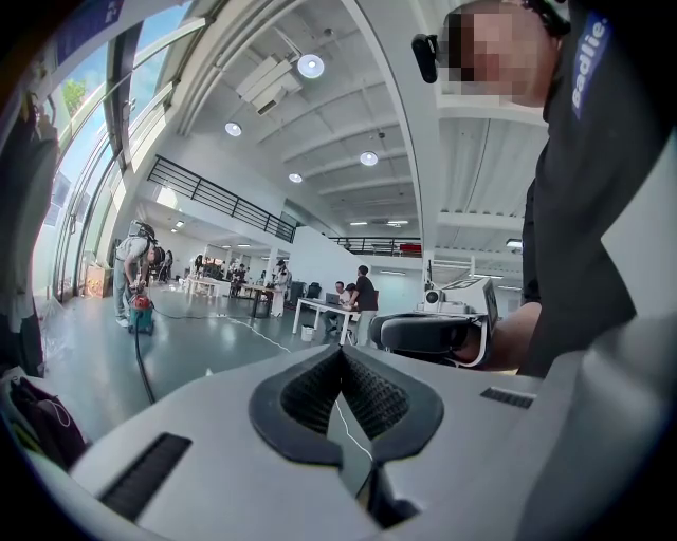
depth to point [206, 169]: 4.01 m
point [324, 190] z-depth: 8.27 m
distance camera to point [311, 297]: 6.14 m
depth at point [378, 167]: 6.03 m
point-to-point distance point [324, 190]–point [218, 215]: 5.53 m
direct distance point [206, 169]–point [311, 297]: 6.06 m
